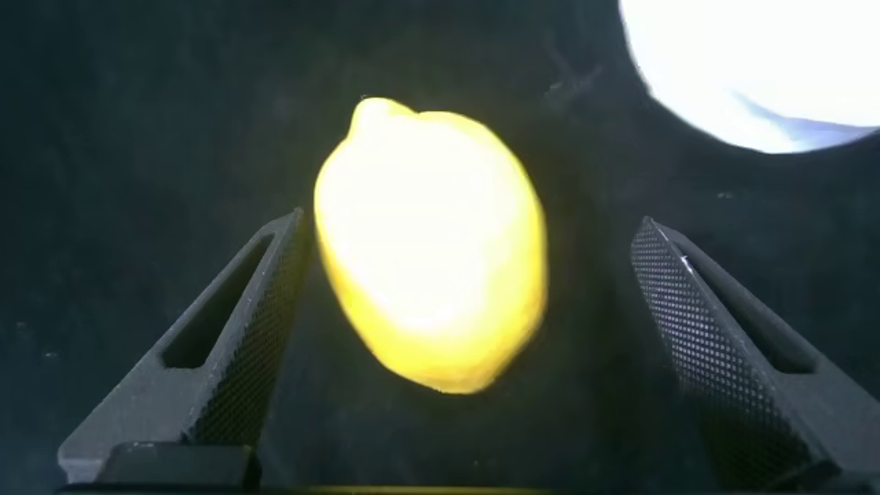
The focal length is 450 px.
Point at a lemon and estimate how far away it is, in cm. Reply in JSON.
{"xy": [433, 248], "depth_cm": 10.4}
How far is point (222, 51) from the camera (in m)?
0.169
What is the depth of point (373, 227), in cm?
10.7
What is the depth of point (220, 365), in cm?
7.7
